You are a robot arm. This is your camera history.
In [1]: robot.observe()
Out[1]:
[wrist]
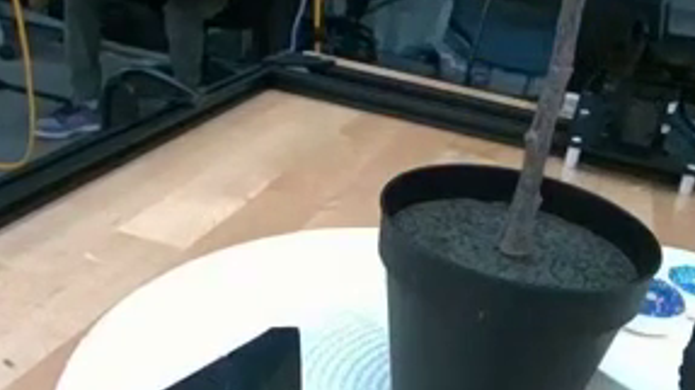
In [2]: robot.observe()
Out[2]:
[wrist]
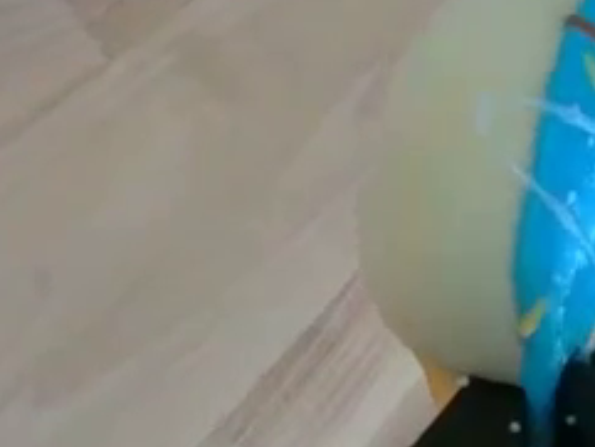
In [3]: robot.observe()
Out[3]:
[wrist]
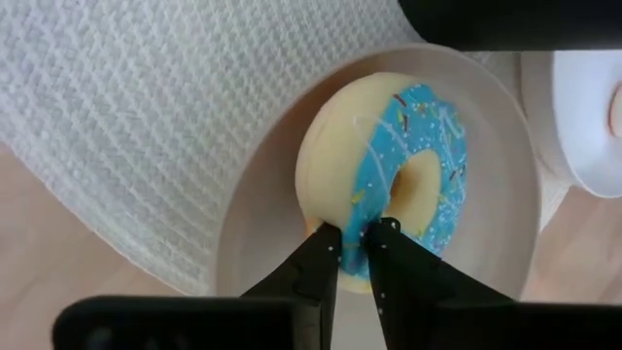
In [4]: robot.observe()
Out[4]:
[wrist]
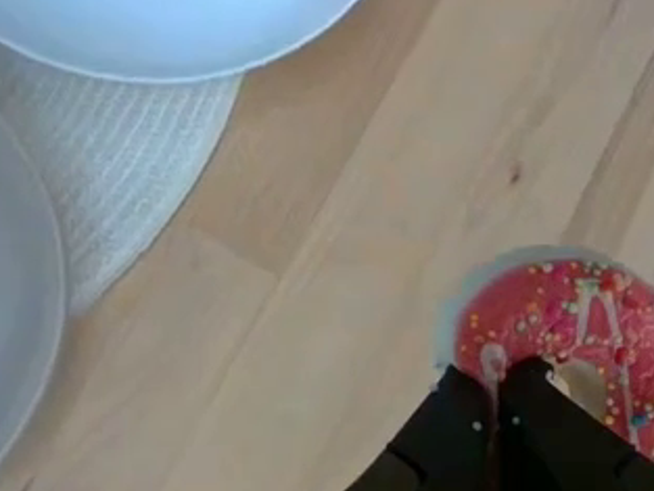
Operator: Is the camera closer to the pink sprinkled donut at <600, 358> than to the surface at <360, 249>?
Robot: Yes.
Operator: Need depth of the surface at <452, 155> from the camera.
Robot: 28.0 centimetres.
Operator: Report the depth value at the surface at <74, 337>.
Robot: 26.0 centimetres.
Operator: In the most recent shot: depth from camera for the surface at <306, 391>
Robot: 26.5 centimetres.
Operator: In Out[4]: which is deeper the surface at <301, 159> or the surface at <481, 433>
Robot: The surface at <301, 159>.
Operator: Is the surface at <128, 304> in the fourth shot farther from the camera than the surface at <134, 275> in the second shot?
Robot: Yes.
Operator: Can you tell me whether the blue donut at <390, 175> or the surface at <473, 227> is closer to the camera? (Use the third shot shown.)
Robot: The blue donut at <390, 175>.
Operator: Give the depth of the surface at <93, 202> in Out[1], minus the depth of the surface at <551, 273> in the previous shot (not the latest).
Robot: 26.7 centimetres.
